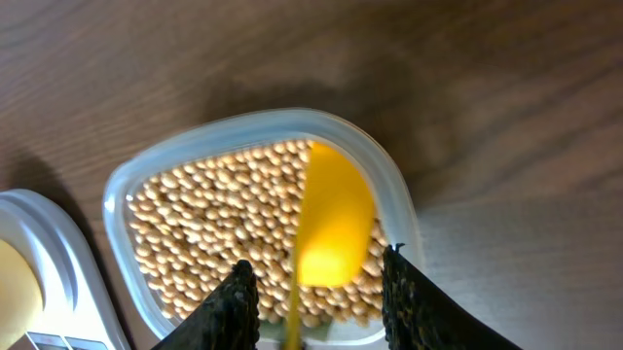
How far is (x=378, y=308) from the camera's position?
14.9 cm

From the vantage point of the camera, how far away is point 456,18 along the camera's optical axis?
151 mm

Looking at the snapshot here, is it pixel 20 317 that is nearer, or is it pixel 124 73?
pixel 124 73

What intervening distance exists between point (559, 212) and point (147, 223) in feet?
0.71

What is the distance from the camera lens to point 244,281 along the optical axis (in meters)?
0.08

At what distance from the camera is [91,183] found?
28.5 cm

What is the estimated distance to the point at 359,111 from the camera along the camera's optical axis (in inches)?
7.06

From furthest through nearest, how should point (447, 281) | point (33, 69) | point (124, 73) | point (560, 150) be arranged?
point (33, 69), point (124, 73), point (447, 281), point (560, 150)

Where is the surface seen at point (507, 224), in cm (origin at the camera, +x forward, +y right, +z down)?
(16.6, 10.5, 2.7)

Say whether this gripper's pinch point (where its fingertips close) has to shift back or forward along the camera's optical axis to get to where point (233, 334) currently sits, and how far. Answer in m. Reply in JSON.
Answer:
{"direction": "back", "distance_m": 0.027}

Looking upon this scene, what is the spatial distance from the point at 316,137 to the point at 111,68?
0.21 metres

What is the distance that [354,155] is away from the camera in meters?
0.12

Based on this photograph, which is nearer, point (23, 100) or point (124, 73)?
point (124, 73)

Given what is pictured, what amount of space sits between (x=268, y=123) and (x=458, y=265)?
137 mm

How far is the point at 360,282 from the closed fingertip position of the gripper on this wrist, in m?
0.06

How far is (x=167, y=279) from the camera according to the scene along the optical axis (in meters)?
0.18

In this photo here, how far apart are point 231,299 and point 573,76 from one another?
168 mm

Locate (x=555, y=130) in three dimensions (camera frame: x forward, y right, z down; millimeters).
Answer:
(147, 116, -20)

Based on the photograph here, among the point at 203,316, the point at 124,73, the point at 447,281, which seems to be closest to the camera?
the point at 203,316

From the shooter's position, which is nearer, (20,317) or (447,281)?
(447,281)

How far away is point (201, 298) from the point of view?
0.585 ft

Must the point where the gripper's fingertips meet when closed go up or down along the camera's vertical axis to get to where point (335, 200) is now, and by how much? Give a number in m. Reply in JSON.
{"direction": "up", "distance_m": 0.023}

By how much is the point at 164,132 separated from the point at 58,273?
172 millimetres

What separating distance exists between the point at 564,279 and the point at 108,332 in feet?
1.23

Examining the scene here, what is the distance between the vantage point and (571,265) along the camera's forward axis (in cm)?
15.9

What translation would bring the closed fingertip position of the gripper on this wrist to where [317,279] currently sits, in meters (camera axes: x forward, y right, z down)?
(0.040, 0.004, 0.010)

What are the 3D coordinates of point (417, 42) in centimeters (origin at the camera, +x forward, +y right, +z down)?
(16.0, 5.5, -6.7)
